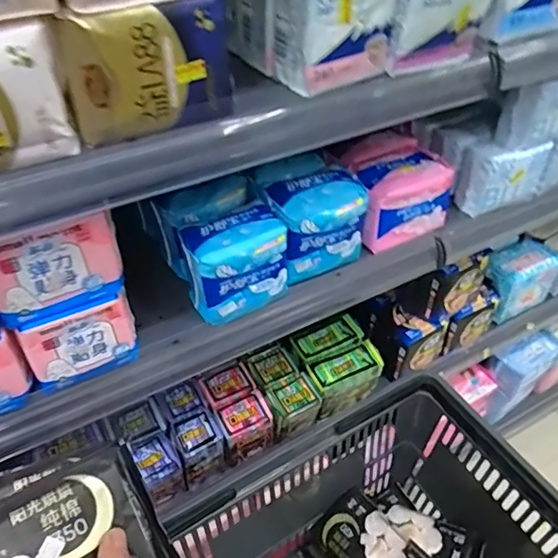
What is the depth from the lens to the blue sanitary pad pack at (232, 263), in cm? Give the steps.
Edge pixels: (186, 266), (287, 229)
Actual size across the view ≈ 11.8 cm
Size in pixels = √((287 − 186)² + (266 − 229)²) = 108 px
Focal length ≈ 490 px
Distance = focal length × actual size ÷ size in pixels = 490 × 11.8 ÷ 108 = 53.5 cm
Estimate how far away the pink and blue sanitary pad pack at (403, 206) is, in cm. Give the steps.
Edge pixels: (365, 219), (453, 184)
Actual size across the view ≈ 12.0 cm
Size in pixels = √((453 − 365)² + (219 − 184)²) = 95 px
Distance = focal length × actual size ÷ size in pixels = 490 × 12.0 ÷ 95 = 61.9 cm
